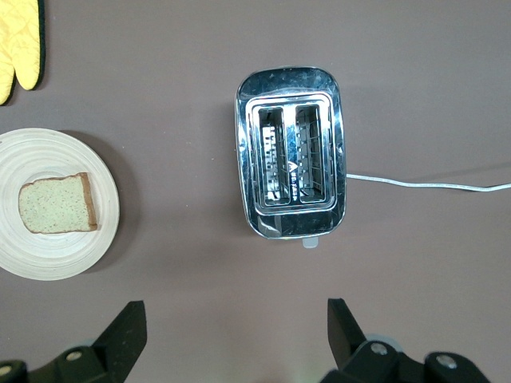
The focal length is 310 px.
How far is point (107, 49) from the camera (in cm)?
59.7
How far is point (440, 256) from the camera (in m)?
0.653
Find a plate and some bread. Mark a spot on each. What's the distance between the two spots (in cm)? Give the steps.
Plate: at (34, 153), depth ≈ 60.1 cm
Bread: at (53, 205), depth ≈ 60.5 cm
Offset across the image ≈ 10.8 cm
Depth offset = 60.5 − 60.1 = 0.4 cm
Straight-line distance = √(offset across the image² + depth offset²) = √(10.8² + 0.4²) = 10.8 cm
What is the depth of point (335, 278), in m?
0.658
